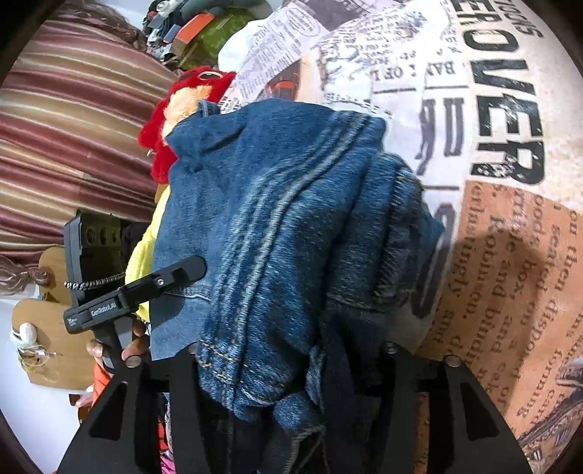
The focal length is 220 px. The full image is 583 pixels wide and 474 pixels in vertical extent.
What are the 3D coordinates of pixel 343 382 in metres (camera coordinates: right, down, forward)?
(0.016, 0.045, 0.062)

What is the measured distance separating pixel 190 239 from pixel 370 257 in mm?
148

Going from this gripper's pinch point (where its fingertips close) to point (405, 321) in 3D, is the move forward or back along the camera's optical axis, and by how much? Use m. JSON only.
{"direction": "back", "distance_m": 0.036}

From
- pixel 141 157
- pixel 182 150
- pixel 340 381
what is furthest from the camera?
pixel 141 157

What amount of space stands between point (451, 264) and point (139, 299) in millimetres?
194

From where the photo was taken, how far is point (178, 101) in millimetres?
357

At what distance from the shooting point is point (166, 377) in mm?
62

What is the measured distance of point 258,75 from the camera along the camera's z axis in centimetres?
26.1

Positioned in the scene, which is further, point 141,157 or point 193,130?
point 141,157

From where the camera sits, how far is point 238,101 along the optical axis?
274 millimetres

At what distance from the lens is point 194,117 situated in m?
0.182

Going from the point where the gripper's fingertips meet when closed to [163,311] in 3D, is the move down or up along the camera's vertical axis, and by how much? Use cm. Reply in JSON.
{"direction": "down", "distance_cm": 2.6}

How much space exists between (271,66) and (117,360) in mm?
420

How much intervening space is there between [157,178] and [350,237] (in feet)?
1.621

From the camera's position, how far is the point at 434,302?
0.280 ft

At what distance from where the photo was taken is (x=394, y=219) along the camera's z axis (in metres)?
0.065

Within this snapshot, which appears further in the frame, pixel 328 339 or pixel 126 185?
pixel 126 185

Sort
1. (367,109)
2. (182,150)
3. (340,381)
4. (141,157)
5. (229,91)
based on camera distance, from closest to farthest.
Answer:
(340,381) < (367,109) < (182,150) < (229,91) < (141,157)

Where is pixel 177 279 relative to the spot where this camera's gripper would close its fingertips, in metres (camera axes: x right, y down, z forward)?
(-0.092, -0.010, 0.027)

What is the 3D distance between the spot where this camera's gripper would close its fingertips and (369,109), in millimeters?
143

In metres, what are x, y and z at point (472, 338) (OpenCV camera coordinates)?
(0.080, 0.042, 0.069)

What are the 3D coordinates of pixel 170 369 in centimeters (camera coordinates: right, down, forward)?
(-4.4, 4.4, 6.2)

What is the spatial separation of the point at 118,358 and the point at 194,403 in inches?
7.88

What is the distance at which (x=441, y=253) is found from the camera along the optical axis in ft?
0.282

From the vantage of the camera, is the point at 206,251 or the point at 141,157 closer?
the point at 206,251

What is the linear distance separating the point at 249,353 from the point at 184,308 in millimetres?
139

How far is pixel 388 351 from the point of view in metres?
0.077
